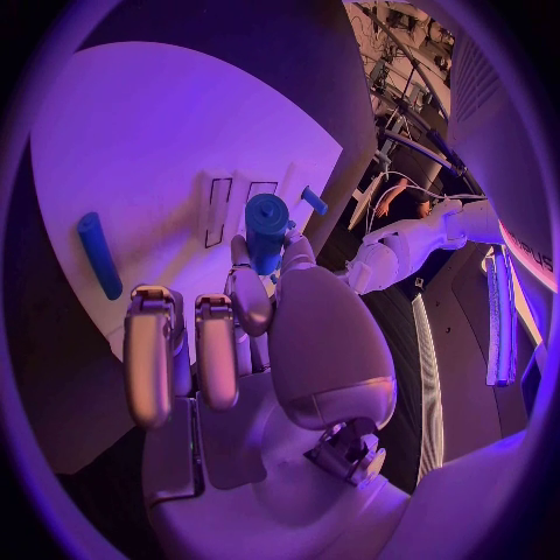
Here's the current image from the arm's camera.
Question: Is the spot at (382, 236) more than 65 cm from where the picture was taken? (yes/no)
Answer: no

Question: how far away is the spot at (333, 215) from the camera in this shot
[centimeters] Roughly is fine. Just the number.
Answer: 54

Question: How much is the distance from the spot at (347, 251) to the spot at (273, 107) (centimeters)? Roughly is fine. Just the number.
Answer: 195

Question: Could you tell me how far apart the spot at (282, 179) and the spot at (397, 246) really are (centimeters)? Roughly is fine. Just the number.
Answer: 30

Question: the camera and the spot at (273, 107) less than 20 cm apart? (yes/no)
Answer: yes

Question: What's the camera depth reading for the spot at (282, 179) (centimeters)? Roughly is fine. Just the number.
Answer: 18

